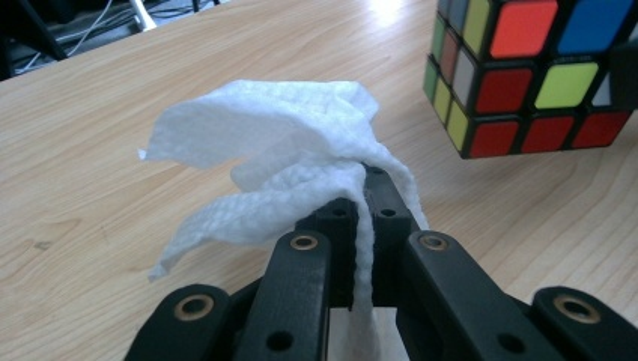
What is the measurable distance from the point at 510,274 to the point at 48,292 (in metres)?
0.232

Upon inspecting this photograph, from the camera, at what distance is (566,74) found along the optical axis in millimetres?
99

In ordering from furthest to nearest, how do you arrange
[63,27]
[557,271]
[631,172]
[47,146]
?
[63,27] > [47,146] > [631,172] > [557,271]

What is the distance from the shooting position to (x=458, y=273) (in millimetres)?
61

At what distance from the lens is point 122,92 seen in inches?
10.43

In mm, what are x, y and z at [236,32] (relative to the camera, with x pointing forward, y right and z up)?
(311, -79, 142)

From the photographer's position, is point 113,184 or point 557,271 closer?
point 557,271

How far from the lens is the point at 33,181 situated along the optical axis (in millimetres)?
213

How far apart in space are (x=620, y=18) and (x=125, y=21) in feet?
6.593

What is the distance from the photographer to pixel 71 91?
0.892ft

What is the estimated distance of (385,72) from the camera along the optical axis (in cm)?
25.7

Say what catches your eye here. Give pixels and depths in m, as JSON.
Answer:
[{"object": "cube", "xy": [527, 71], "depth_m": 0.098}, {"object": "wipe", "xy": [279, 149], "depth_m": 0.119}]

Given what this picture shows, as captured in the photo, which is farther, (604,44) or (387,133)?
(387,133)

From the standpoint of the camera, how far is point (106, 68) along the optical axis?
11.39 inches

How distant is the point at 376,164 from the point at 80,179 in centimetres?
20.6

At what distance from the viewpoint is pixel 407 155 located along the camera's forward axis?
0.674 ft

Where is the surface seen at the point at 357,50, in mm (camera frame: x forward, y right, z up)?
(279, 33, 112)
